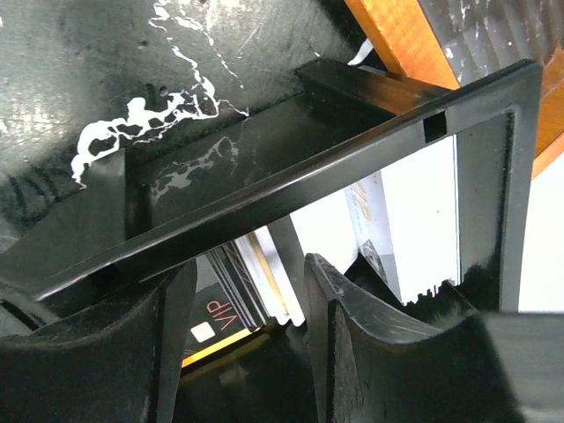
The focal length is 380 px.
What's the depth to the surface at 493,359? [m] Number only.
0.033

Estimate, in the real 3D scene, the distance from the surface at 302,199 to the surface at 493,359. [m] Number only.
0.074

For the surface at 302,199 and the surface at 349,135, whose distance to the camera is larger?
surface at 349,135

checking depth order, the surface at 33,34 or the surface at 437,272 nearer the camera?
surface at 33,34

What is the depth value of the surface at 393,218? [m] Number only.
0.144

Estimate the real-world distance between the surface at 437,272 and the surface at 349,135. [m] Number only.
0.082

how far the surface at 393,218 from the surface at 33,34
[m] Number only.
0.140

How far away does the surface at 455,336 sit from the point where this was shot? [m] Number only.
0.039

